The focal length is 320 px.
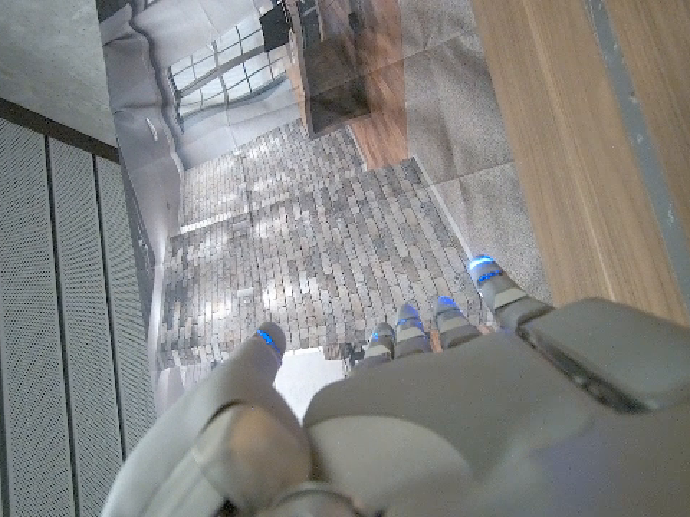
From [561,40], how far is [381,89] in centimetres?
33.8

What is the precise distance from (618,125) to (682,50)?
67 millimetres

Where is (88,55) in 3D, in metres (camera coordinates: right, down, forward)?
(-0.892, -0.646, 1.080)

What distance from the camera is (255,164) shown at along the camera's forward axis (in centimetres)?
66.7

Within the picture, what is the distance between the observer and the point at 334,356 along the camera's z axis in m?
0.595

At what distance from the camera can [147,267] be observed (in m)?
0.741

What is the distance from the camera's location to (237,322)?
2.167 ft

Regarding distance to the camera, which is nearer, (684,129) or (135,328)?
(684,129)

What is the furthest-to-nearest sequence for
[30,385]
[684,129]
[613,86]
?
1. [30,385]
2. [613,86]
3. [684,129]

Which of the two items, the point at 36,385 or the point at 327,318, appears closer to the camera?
the point at 327,318

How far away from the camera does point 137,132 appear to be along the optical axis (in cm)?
77.2

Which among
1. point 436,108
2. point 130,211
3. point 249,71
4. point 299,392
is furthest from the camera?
point 130,211

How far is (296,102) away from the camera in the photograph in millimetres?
640

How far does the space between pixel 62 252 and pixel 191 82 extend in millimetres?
972

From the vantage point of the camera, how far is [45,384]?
1037 millimetres

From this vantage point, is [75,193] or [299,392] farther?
[75,193]

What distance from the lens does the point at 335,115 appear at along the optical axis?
0.611 m

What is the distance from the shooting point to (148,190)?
0.752 metres

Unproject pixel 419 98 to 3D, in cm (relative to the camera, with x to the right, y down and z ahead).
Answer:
(12.5, -25.2, 57.1)

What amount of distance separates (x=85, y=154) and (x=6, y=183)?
36.0 cm

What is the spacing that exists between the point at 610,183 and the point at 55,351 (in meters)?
1.563

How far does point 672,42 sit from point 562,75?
0.128m

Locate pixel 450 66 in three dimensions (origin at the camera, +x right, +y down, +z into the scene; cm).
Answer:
(17.4, -29.3, 55.9)
